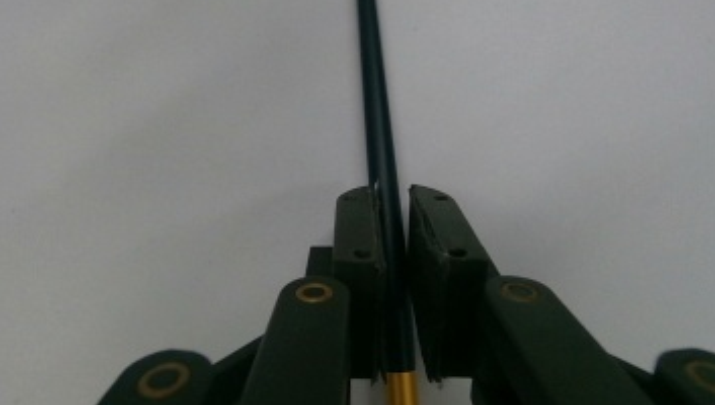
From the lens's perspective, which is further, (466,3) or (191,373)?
(466,3)

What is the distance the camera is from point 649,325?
0.358 feet

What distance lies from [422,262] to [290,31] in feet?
0.255

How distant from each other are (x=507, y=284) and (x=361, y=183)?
0.172 ft

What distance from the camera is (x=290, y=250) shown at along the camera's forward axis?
113 millimetres

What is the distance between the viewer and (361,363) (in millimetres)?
78

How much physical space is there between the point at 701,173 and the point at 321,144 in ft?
0.326

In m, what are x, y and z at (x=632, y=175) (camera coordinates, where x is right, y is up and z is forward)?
(0.072, 0.007, 0.115)

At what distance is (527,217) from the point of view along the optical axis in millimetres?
114

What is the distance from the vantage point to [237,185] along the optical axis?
0.116 meters

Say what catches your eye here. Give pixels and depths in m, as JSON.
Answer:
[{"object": "dark pen", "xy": [377, 138], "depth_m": 0.116}]

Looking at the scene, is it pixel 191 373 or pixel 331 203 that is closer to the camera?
pixel 191 373

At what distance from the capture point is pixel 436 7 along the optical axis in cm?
12.4

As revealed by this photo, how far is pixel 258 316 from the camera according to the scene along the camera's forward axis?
111 mm

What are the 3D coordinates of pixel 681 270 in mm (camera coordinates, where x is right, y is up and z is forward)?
(81, -17, 111)

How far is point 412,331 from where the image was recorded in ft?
0.302

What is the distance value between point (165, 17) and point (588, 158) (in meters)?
0.124
